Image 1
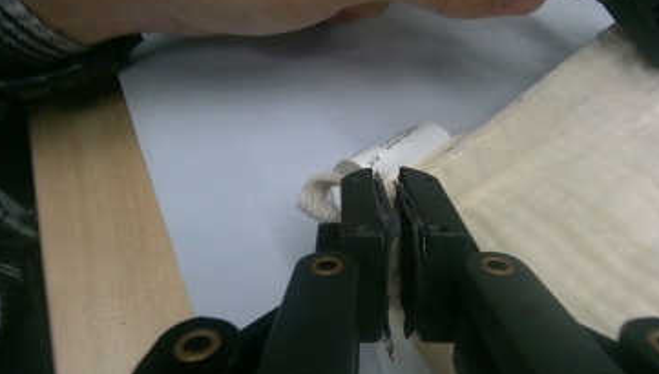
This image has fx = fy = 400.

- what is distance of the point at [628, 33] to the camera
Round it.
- 0.12 m
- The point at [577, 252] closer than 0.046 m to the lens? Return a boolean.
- false
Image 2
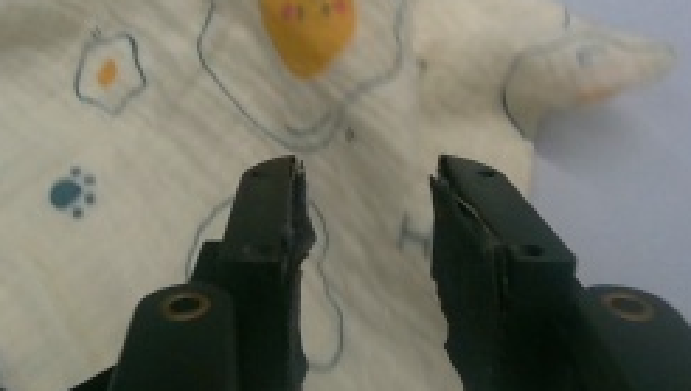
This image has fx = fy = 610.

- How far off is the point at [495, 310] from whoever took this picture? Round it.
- 0.08 m
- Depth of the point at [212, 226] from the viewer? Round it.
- 0.19 m
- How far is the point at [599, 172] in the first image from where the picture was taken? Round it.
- 0.10 m
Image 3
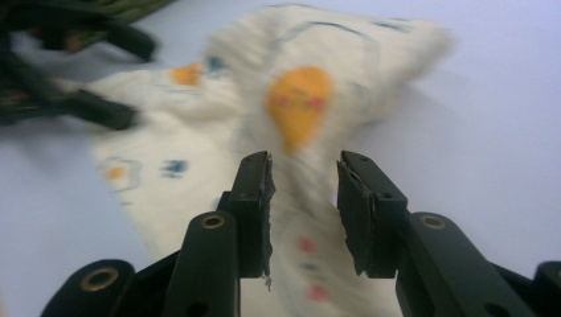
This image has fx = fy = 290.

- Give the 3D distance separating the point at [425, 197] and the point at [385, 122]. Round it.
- 0.06 m
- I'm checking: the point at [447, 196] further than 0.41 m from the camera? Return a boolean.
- false
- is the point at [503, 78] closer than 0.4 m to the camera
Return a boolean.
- true
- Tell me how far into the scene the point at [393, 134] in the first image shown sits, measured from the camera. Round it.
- 0.14 m
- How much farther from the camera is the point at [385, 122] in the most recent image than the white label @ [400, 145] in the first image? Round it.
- 0.10 m
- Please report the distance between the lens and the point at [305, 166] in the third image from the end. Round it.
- 0.14 m
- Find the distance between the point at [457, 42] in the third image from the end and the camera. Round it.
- 0.16 m
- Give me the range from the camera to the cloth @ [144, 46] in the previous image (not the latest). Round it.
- 0.21 m
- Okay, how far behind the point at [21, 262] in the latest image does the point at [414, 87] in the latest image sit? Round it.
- 0.05 m
